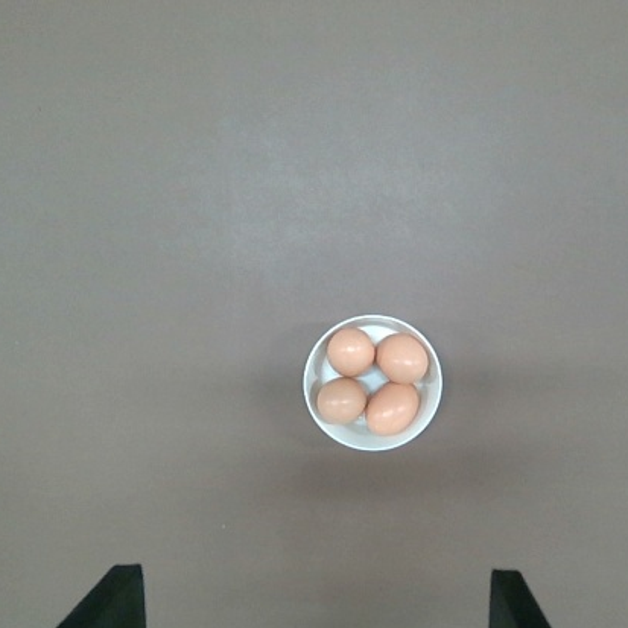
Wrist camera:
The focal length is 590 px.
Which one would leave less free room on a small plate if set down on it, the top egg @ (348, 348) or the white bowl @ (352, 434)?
the white bowl
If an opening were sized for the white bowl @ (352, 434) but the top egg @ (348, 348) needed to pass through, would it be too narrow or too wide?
too wide
